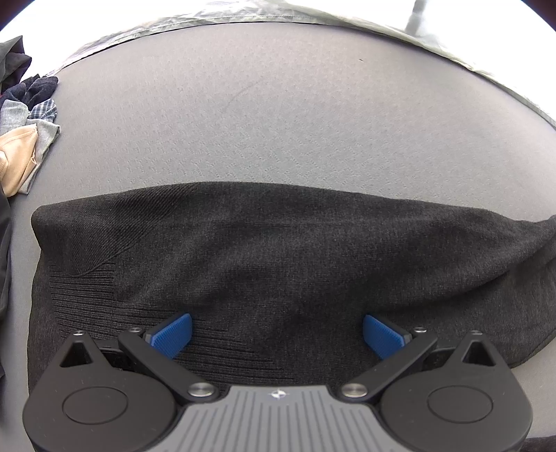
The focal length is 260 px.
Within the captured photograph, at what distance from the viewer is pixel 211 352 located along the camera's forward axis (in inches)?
5.49

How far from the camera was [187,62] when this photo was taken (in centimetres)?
22.0

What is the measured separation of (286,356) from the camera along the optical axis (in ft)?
0.45

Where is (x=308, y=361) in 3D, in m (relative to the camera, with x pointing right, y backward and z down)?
(0.017, -0.135, 0.059)

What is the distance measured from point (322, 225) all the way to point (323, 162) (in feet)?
0.19

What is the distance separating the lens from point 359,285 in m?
0.14

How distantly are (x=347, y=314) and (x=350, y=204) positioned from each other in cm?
6.9

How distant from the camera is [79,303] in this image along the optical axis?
5.74 inches

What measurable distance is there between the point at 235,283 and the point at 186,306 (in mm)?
33

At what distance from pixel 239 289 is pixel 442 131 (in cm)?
22.8

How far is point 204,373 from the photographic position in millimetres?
135

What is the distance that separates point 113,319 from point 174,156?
0.426ft

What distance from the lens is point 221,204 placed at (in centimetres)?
16.0

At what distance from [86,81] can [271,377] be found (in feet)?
1.41

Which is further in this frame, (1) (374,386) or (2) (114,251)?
(2) (114,251)

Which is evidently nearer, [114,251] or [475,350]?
[475,350]

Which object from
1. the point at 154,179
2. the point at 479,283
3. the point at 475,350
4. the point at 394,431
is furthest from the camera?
the point at 154,179

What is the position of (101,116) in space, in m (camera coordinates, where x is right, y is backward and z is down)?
(-0.194, -0.206, -0.152)

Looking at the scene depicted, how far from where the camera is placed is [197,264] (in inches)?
5.92

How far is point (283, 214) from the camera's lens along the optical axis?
15.9cm

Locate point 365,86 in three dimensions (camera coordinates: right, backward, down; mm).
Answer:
(85, -203, -163)

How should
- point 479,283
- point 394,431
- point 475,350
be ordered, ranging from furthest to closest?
point 479,283
point 475,350
point 394,431

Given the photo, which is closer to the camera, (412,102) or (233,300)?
(233,300)
